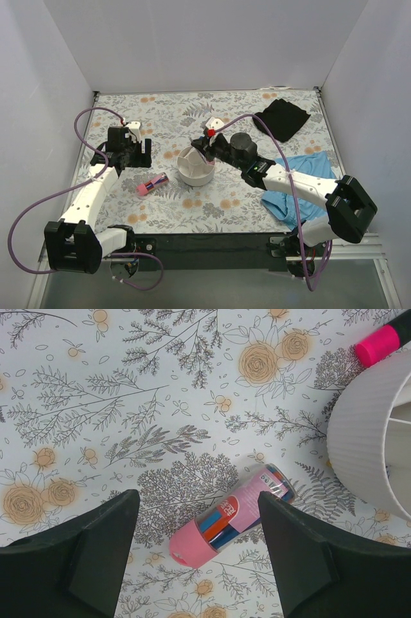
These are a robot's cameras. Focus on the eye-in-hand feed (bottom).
Left of the end effector or right of it, where's the organiser at pixel 359,437?

right

Estimate how much forward motion is left before the fingertips draw level with the case at pixel 231,515. Report lengths in millimeters. A rough figure will do.

32

Tell me if the tool tip is pointed at the case at pixel 231,515 with no more than 42 mm of miss.

Nope.

Measured only along the gripper's pointing direction, how far away from the fingertips is the organiser at pixel 359,437? Report lengths in millimeters. A rough figure will do.

61

